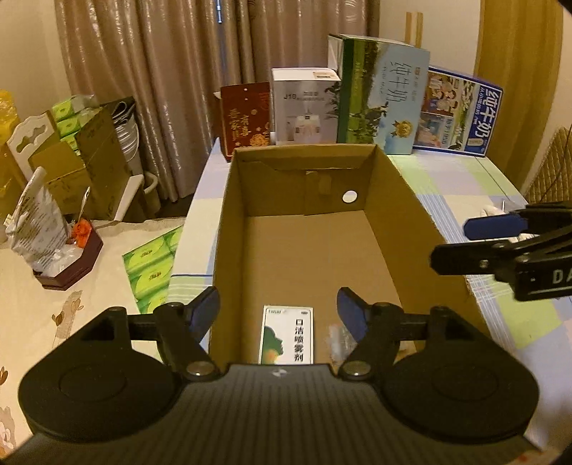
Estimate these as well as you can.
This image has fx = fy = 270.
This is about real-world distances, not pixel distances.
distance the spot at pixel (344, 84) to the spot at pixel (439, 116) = 29 centimetres
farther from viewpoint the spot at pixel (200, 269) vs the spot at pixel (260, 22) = the spot at pixel (260, 22)
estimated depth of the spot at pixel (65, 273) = 63 centimetres
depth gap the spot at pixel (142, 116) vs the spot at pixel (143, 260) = 66 centimetres
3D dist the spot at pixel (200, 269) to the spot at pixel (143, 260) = 33 centimetres
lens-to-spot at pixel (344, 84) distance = 47 centimetres
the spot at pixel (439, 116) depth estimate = 55 centimetres
